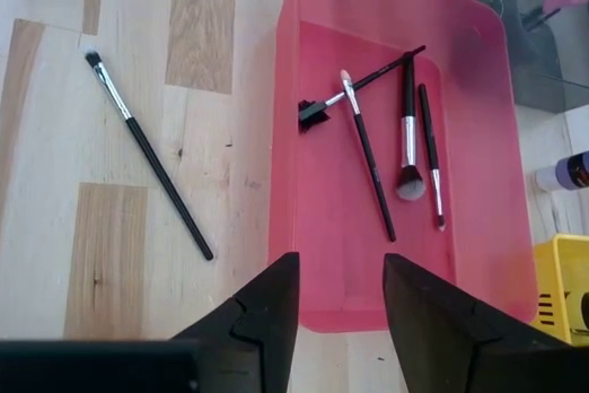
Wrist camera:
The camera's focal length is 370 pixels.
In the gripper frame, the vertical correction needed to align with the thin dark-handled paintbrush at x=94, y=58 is 6.2 cm up.
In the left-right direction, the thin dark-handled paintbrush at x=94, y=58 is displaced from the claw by 14.7 cm left.
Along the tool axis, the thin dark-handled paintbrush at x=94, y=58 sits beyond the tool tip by 15.4 cm.
